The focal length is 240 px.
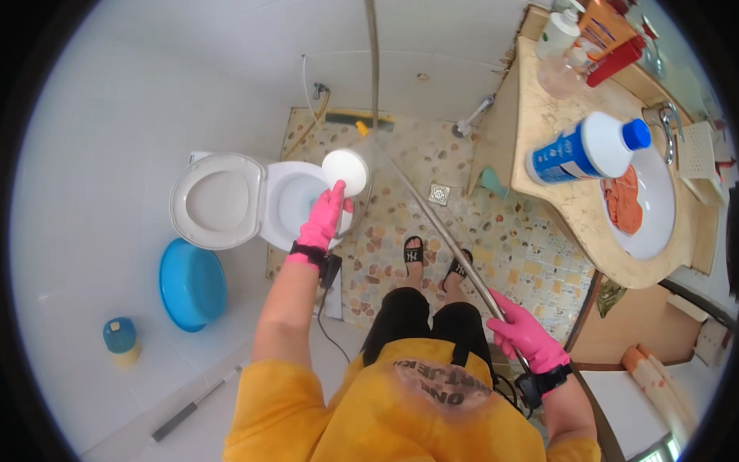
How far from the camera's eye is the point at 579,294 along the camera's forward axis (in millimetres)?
958

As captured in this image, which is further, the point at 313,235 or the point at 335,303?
the point at 335,303

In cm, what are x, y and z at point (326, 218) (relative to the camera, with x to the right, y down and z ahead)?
(-8.4, -2.4, 46.5)

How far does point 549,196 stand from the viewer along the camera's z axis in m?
0.35

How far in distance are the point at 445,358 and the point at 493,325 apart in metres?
0.10

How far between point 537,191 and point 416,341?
0.37 m

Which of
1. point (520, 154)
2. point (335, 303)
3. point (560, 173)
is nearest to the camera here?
point (560, 173)

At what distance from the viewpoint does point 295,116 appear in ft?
4.20

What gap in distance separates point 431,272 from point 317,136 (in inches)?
37.75

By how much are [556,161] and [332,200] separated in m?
0.39

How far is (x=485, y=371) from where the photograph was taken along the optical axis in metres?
0.35

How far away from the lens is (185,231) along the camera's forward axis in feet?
2.09

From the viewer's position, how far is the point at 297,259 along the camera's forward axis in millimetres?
412

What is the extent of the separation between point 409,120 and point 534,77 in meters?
0.85

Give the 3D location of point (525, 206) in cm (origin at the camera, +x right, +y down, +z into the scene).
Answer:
(76.5, -13.0, 100.8)

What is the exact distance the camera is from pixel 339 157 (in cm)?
43.1

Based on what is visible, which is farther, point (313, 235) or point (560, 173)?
point (313, 235)

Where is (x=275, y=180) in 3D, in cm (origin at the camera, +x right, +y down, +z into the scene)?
(-39.9, -21.4, 95.0)

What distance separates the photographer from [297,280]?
1.266 feet

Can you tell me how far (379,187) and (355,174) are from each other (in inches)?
30.66

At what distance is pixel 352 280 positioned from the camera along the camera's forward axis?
1.30m

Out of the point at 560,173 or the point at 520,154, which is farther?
the point at 520,154

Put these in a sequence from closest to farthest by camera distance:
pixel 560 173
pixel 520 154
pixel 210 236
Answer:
1. pixel 560 173
2. pixel 520 154
3. pixel 210 236
